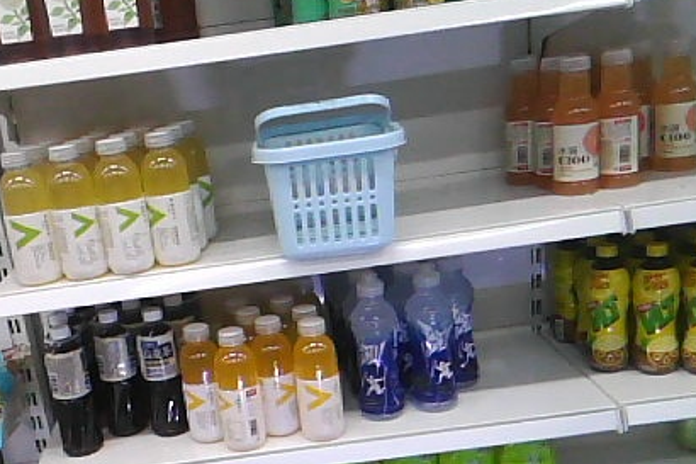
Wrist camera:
Operator: I need the width of the light blue basket. Report lengths in cm. Return JSON.
Robot: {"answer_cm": 14.5}
Operator: Distance of the light blue basket from the lens in cm? Return JSON.
Robot: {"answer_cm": 96.8}
